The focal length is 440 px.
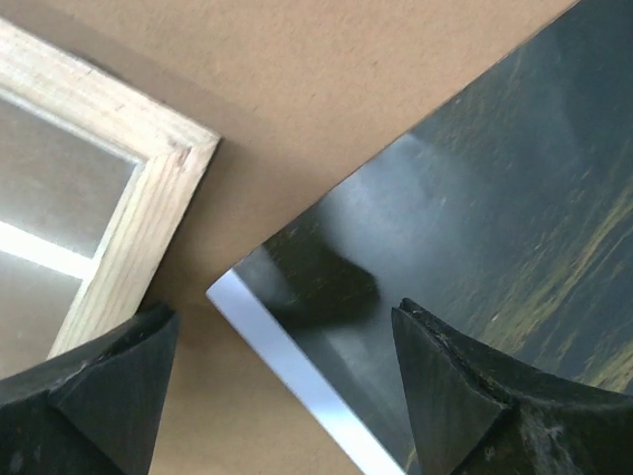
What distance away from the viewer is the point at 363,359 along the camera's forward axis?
0.544 ft

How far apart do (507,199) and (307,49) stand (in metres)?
0.090

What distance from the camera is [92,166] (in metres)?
0.136

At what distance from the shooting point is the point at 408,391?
129 millimetres

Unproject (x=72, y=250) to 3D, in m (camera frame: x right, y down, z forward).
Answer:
(-0.080, 0.004, 0.140)

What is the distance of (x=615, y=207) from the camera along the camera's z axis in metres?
0.173

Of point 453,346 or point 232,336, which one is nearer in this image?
point 453,346

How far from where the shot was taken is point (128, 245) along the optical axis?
12.2 cm

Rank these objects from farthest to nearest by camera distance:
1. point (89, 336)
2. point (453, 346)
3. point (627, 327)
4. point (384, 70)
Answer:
point (627, 327) → point (384, 70) → point (89, 336) → point (453, 346)

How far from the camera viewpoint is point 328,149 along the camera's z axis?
149mm

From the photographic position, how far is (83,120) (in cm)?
11.5

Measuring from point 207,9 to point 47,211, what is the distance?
3.19 inches

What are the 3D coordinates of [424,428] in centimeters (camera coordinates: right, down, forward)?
(2.8, 4.9, 11.1)

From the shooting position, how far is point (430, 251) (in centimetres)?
16.2

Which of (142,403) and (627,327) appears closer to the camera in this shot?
(142,403)

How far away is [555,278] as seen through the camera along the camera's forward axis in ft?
0.571

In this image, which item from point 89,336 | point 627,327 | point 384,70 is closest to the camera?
point 89,336

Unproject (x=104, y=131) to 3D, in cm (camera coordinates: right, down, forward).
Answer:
(-5.7, -2.9, 11.6)

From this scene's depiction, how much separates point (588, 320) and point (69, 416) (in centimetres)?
18.9

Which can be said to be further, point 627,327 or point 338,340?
point 627,327

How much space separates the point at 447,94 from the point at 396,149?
0.085 feet

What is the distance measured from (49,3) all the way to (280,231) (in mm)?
97

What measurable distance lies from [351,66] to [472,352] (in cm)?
9.9
